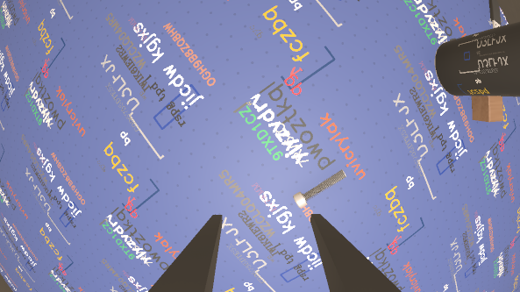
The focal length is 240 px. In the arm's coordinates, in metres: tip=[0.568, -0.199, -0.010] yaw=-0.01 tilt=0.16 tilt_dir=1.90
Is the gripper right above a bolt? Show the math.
Bolt: at (317, 188)
Going straight down, the gripper lands at: (266, 190)
Offset right in the image ≈ 0.042 m
Offset up in the image ≈ 0.004 m
Image right, in the arm's axes = (cos(yaw), sin(yaw)) = (cos(-0.01), sin(-0.01)) = (1.000, -0.010)
Image up, in the arm's axes = (-sin(yaw), cos(yaw)) = (0.010, 1.000)
Move = offset right * image right + offset up * image up = 0.042 * (1.000, -0.010) + 0.004 * (0.010, 1.000) = (0.042, 0.004) m
Target = tip + move = (0.568, -0.199) + (0.042, 0.004) = (0.610, -0.195) m
Length of the move = sqrt(0.042^2 + 0.004^2) = 0.042 m
Lined up (within 0.02 m)? 0.042 >= 0.02, so no
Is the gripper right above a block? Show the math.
Block: at (487, 108)
Going straight down, the gripper lands at: (266, 190)
Offset right in the image ≈ 0.215 m
Offset up in the image ≈ 0.084 m
Image right, in the arm's axes = (cos(yaw), sin(yaw)) = (cos(-0.01), sin(-0.01)) = (1.000, -0.010)
Image up, in the arm's axes = (-sin(yaw), cos(yaw)) = (0.010, 1.000)
Move = offset right * image right + offset up * image up = 0.215 * (1.000, -0.010) + 0.084 * (0.010, 1.000) = (0.216, 0.082) m
Target = tip + move = (0.568, -0.199) + (0.216, 0.082) = (0.784, -0.117) m
Length of the move = sqrt(0.216^2 + 0.082^2) = 0.231 m
Lined up (within 0.02 m)? 0.231 >= 0.02, so no
